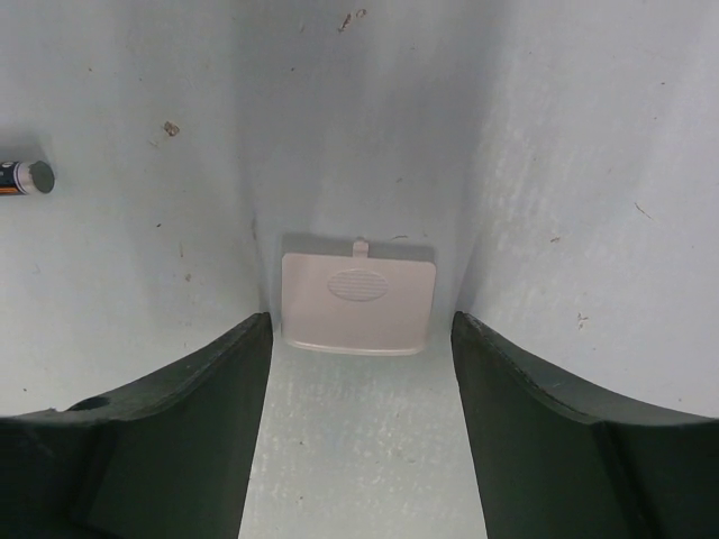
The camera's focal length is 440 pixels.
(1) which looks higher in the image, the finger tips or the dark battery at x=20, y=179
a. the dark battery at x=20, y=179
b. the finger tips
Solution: a
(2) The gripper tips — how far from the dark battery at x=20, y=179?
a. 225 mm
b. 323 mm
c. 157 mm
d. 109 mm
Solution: d
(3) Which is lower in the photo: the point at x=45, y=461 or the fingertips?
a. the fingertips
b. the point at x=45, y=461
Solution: b
